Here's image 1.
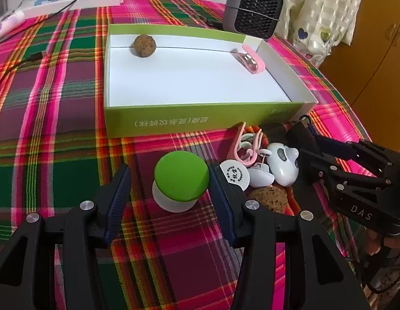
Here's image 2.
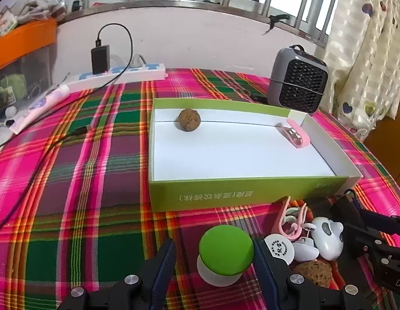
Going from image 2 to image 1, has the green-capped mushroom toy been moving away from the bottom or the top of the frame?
The bottom.
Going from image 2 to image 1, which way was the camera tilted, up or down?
Down.
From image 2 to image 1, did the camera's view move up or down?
Down.
